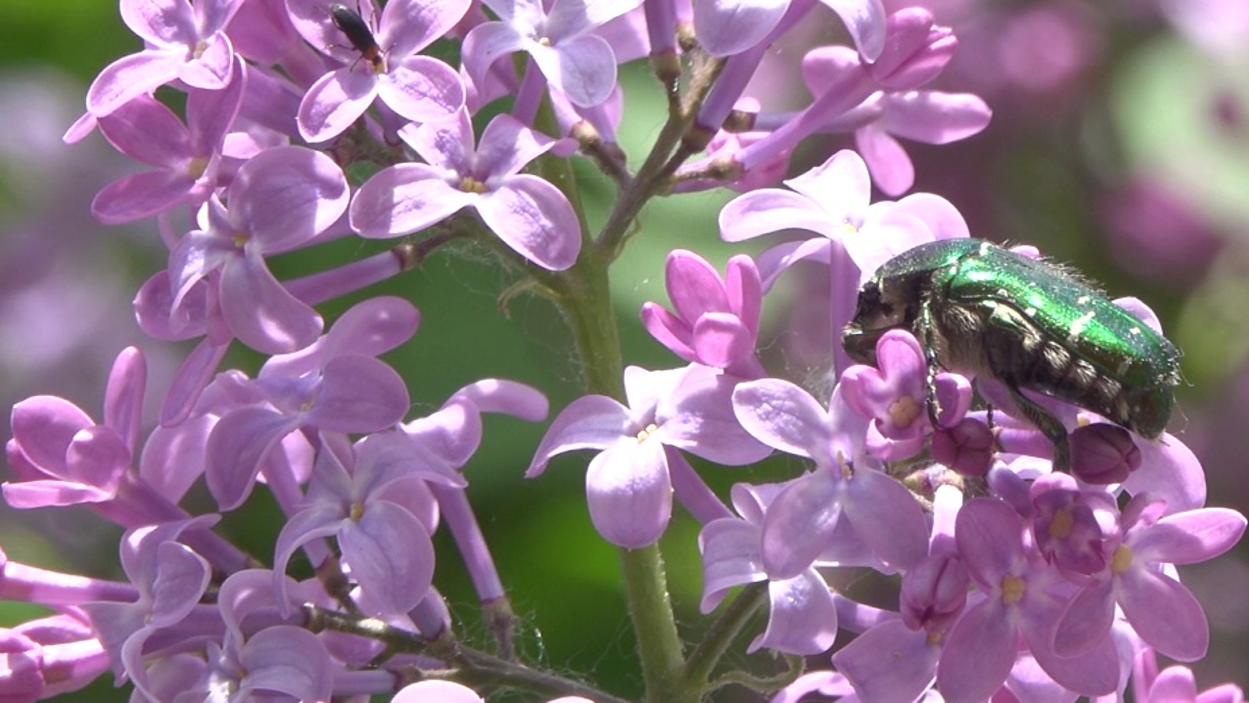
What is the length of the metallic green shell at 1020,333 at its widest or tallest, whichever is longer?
18 millimeters
